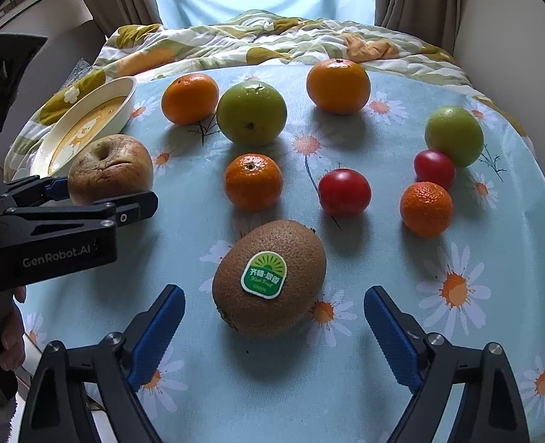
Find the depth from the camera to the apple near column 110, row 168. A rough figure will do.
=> ~5 inches
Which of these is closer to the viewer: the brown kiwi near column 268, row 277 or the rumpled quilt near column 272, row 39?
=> The brown kiwi
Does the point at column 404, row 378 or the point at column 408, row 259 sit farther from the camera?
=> The point at column 408, row 259
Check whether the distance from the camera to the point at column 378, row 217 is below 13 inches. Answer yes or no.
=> Yes
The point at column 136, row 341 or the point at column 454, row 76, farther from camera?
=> The point at column 454, row 76
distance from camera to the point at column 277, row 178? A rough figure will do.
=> ~6 inches
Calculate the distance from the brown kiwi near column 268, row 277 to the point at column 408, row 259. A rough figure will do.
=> ~4 inches
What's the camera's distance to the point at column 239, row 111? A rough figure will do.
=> ~6 inches
